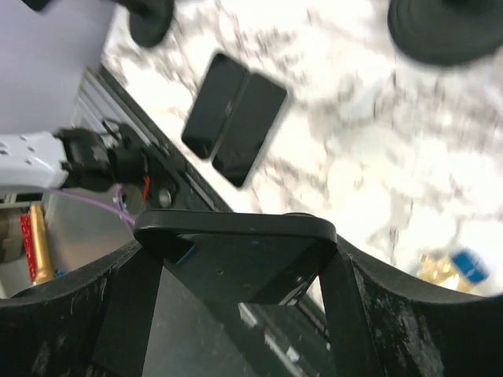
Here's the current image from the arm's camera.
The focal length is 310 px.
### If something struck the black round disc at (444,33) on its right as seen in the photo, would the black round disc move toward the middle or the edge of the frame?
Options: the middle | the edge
the middle

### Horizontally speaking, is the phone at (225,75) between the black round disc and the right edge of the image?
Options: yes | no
no

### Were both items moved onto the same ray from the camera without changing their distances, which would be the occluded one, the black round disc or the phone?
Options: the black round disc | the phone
the phone

